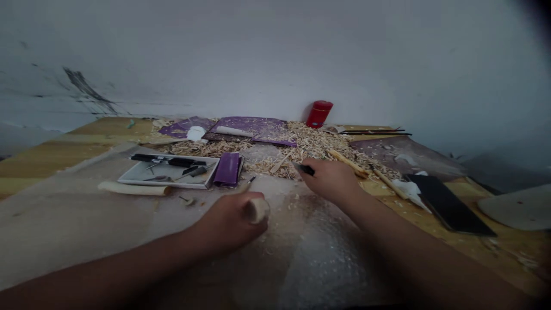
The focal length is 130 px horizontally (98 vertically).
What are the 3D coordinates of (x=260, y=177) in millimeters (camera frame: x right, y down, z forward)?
(-25, 74, 323)

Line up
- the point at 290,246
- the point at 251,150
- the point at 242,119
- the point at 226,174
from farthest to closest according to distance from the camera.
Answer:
the point at 242,119 > the point at 251,150 > the point at 226,174 > the point at 290,246

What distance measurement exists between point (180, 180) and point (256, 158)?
0.621ft

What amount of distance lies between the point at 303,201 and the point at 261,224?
15.5cm

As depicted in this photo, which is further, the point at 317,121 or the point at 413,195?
the point at 317,121

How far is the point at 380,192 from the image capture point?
1.034 ft

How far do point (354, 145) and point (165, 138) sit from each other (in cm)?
61.9

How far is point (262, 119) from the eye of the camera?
1.822ft

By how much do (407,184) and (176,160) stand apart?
1.836 feet

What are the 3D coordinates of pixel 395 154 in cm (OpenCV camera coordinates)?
(40.8, 0.2, 44.1)

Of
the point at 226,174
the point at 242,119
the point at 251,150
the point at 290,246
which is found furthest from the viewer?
the point at 242,119

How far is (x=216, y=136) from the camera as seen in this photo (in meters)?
0.411

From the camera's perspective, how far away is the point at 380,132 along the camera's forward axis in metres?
0.544

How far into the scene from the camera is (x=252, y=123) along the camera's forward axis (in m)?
0.515

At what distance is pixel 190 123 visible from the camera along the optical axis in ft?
1.640

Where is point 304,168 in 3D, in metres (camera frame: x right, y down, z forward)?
(0.053, 0.031, 0.209)

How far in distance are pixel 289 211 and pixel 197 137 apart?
37.5 cm

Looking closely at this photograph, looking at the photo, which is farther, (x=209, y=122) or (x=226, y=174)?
(x=209, y=122)

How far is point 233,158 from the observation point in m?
0.333

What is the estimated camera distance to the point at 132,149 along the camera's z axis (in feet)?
1.190

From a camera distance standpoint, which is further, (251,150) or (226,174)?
(251,150)

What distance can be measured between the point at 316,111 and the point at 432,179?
416 millimetres

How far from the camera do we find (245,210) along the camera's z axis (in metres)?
0.158
